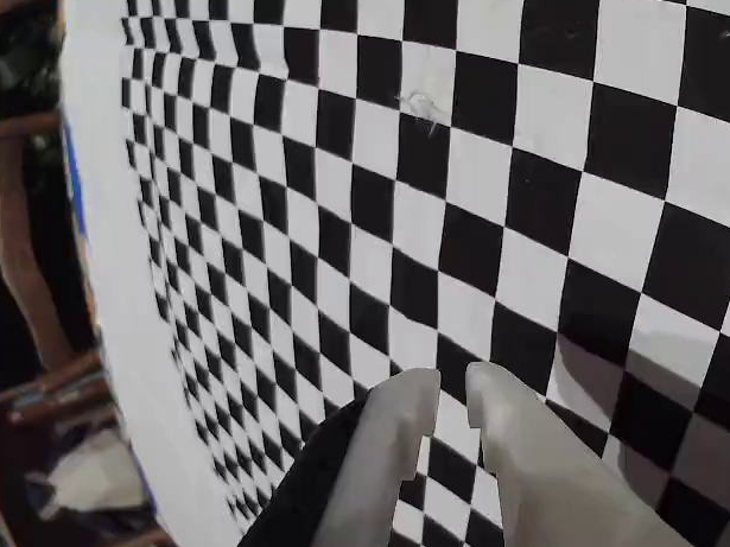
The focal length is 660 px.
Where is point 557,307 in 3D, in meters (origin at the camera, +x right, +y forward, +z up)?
(0.044, 0.147, -0.008)

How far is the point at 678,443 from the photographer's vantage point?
127 millimetres

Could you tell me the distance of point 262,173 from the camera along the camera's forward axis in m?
0.243

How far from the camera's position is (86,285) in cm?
63.2

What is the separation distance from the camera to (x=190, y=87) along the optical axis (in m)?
0.277

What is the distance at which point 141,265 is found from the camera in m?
0.421

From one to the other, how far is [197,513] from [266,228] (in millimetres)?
383

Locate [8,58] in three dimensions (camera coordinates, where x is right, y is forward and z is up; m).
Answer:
(-0.563, 0.795, 0.329)

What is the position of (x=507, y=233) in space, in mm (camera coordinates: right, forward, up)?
(34, 153, 10)

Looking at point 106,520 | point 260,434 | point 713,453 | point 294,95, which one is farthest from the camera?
point 106,520

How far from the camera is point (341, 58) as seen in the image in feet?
0.608

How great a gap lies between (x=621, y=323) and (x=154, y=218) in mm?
305

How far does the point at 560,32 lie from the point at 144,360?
45.2 cm

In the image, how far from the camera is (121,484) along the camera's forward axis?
124.8cm

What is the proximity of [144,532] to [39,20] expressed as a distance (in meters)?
0.981

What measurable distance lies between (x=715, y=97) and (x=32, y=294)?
2.680ft

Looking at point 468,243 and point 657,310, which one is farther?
point 468,243

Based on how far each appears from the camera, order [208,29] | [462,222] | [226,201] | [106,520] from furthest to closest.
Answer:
[106,520]
[226,201]
[208,29]
[462,222]

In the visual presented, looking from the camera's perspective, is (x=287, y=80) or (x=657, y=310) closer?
(x=657, y=310)

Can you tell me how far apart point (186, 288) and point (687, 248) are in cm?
28.6

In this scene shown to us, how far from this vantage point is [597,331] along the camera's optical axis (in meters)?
0.139

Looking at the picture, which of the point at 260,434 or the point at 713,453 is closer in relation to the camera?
the point at 713,453

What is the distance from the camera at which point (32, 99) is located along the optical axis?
32.23 inches
